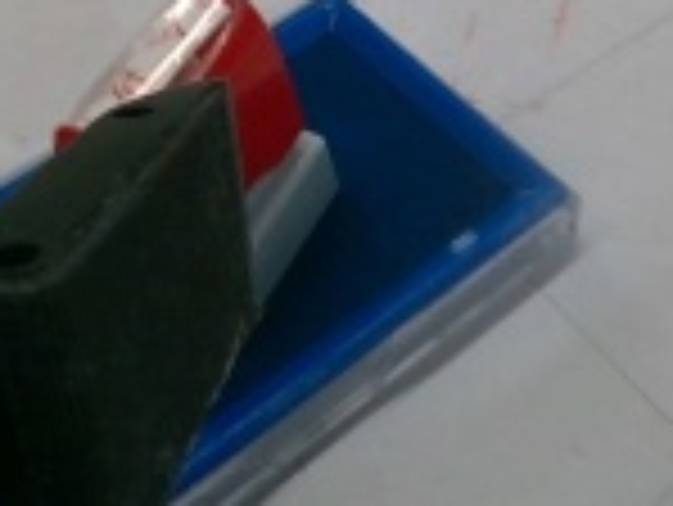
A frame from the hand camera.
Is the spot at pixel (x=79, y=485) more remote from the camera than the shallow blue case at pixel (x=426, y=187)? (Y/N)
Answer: N
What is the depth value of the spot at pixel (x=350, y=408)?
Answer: The distance from the camera to the spot at pixel (x=350, y=408) is 200 mm.
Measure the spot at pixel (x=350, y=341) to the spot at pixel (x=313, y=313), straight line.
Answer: Going straight from the spot at pixel (x=350, y=341) to the spot at pixel (x=313, y=313) covers 11 mm.
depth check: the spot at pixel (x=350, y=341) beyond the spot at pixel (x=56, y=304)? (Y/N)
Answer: Y
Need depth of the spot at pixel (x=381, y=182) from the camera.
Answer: From where the picture was taken, the spot at pixel (x=381, y=182) is about 213 mm away.
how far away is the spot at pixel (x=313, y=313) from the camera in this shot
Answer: The z-distance from the camera to the spot at pixel (x=313, y=313) is 199 mm.
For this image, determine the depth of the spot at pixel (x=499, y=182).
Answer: Relative to the camera, the spot at pixel (x=499, y=182) sits at a depth of 207 mm.
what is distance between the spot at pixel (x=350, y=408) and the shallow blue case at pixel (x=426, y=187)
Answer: Going straight from the spot at pixel (x=350, y=408) to the shallow blue case at pixel (x=426, y=187) covers 49 mm.
